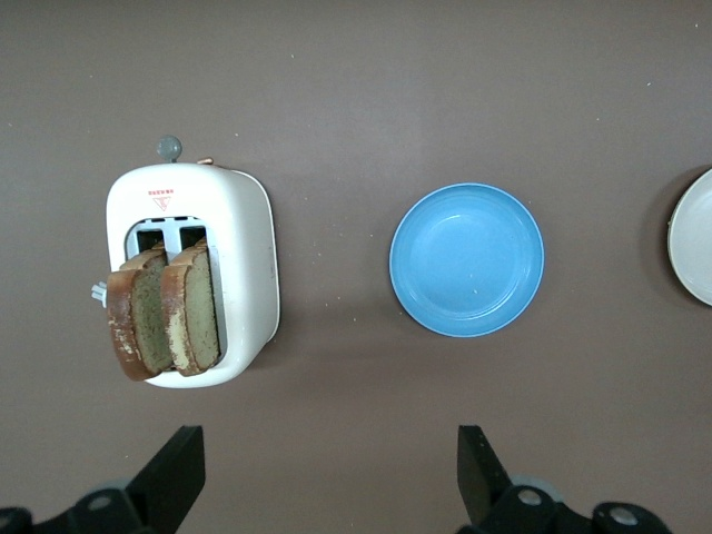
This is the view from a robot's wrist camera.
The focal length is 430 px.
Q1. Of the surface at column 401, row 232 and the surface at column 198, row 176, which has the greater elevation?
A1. the surface at column 198, row 176

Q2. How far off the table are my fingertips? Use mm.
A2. 413 millimetres

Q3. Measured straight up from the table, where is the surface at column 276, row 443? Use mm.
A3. 0 millimetres

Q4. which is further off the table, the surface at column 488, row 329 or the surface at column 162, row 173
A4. the surface at column 162, row 173

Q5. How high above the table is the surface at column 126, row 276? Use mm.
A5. 218 millimetres

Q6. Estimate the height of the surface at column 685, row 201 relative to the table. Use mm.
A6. 18 millimetres

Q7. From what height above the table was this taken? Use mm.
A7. 568 millimetres

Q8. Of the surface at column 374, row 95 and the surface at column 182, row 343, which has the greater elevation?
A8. the surface at column 182, row 343

